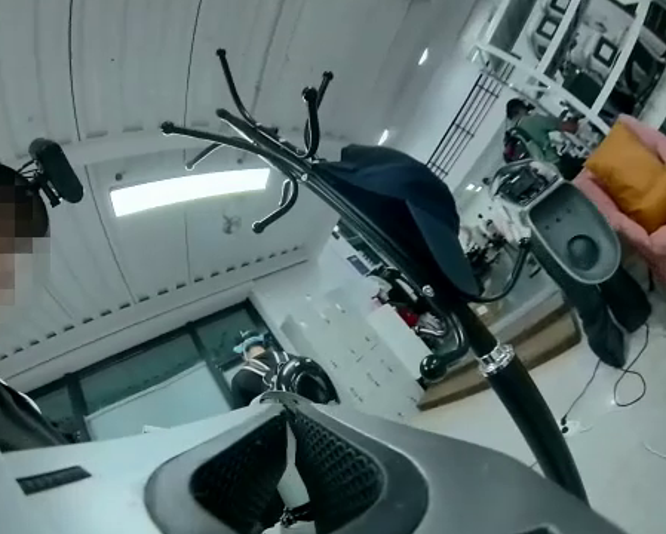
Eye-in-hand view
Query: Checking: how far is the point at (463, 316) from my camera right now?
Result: About 24.9 cm from the camera.
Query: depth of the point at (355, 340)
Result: That's 249.2 cm.
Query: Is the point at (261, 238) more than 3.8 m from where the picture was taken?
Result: no
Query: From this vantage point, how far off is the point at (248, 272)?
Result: It's roughly 292.7 cm from the lens.
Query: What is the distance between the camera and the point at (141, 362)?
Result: 189.3 cm or so.
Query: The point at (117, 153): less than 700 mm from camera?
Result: no
